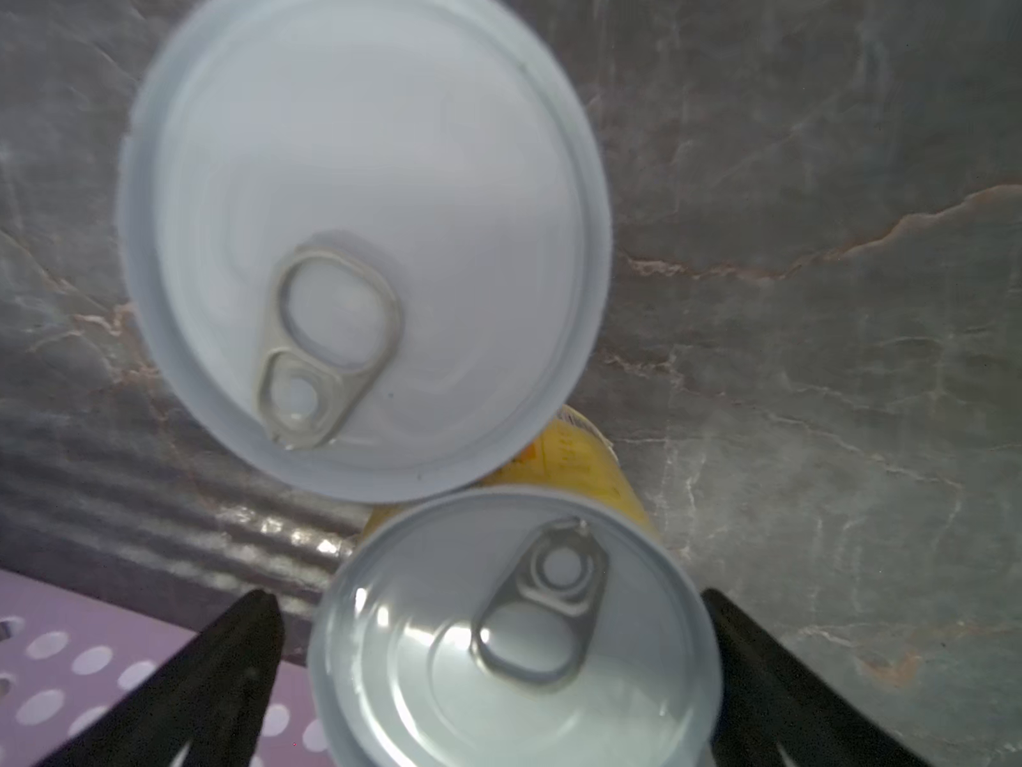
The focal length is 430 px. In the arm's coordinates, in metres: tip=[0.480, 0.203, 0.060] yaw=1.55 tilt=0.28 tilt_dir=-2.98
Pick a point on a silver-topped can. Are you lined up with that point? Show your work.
Silver-topped can: at (511, 640)
Where the gripper would land: (480, 618)
Gap right in the picture ≈ 0.007 m
Gap up in the picture ≈ 0.010 m (as if seen from straight overhead; perspective puts the point's pixel below the landing spot)
Picture right, in the arm's axes = (cos(yaw), sin(yaw)) = (cos(1.55), sin(1.55)) = (0.021, 1.000)
Picture up, in the arm's axes = (-sin(yaw), cos(yaw)) = (-1.000, 0.021)
Move = gap right × picture right + gap up × picture up = 0.007 × (0.021, 1.000) + 0.010 × (-1.000, 0.021) = (-0.010, 0.007) m
New position = tip + move = (0.480, 0.203) + (-0.010, 0.007) = (0.470, 0.210) m
Length of the move = √((-0.010)² + 0.007²) = 0.012 m
Lined up (within 0.02 m)? 0.012 < 0.02, so yes
